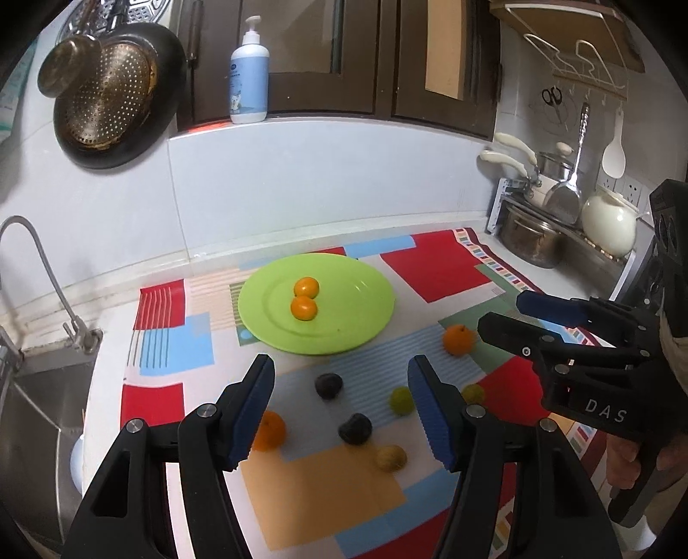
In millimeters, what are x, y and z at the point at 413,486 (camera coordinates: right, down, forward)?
(66, 176, 184)

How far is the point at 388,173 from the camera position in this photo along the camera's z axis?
45.6cm

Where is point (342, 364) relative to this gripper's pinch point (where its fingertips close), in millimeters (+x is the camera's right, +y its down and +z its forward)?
(3, 50, 167)

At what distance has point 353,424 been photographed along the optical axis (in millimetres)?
214

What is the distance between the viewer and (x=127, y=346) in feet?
0.876

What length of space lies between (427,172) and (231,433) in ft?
1.814

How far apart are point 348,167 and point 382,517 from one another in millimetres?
481

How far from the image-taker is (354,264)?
43.7 cm

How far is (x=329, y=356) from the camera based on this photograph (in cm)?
30.7

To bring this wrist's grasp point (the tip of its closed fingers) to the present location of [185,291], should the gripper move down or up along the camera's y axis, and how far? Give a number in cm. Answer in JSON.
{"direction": "up", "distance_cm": 3.5}

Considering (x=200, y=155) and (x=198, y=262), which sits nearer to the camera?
(x=200, y=155)

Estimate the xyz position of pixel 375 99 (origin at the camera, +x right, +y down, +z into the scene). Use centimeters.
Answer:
(6.8, -38.0, 41.7)

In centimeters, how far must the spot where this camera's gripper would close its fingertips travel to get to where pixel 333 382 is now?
13.6

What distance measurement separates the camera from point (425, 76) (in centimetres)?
40.7

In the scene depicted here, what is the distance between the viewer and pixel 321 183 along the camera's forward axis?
0.419 m

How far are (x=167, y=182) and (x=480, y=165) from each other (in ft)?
2.154

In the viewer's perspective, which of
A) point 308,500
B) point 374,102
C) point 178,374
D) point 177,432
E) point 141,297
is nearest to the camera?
point 177,432

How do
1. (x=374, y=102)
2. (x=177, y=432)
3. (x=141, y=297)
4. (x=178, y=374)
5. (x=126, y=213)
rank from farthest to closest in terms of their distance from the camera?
(x=374, y=102) → (x=141, y=297) → (x=126, y=213) → (x=178, y=374) → (x=177, y=432)

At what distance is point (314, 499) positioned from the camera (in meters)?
0.175

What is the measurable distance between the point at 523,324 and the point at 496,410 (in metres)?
0.192

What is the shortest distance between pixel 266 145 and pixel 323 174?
0.109 m

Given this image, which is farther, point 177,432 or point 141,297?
point 141,297

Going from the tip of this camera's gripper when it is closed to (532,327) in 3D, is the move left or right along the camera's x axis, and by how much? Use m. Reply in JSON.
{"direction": "right", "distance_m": 0.099}

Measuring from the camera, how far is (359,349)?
317 mm

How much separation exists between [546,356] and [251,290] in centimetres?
36.0

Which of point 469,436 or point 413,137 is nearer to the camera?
point 469,436

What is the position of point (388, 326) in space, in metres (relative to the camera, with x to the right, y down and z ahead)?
(0.065, 0.047, 0.350)
